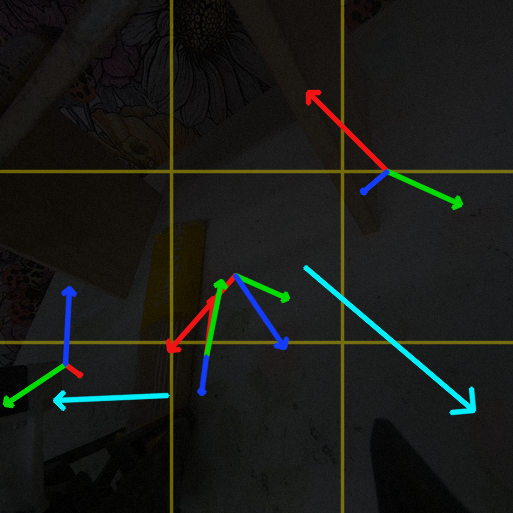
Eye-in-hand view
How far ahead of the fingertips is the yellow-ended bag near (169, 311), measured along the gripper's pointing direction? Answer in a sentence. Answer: Projected onto the approach axis, the distance from the fingertips to the yellow-ended bag near (169, 311) comes to 20.2 cm.
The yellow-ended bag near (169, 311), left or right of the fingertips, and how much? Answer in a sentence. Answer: The sideways correction needed to align the end effector with the yellow-ended bag near (169, 311) is 11.9 cm to the left.
